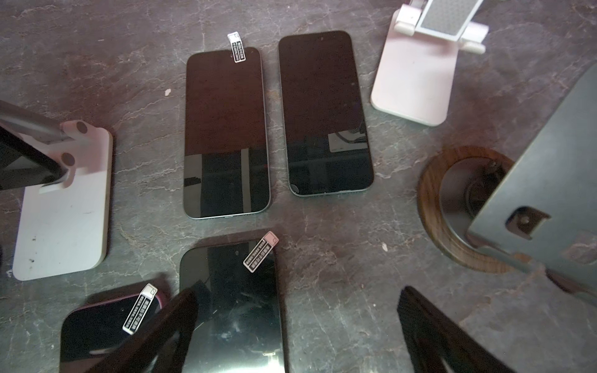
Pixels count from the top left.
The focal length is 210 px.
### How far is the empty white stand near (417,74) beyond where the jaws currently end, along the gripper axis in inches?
5.8

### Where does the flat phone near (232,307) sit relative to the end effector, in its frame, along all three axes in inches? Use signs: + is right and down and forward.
[-1.7, 2.2, 1.4]

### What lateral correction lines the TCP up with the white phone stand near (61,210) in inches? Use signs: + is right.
-7.2

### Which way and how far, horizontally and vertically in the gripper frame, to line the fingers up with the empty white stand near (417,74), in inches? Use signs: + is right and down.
[4.5, -3.3]

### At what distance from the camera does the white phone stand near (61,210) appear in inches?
6.5

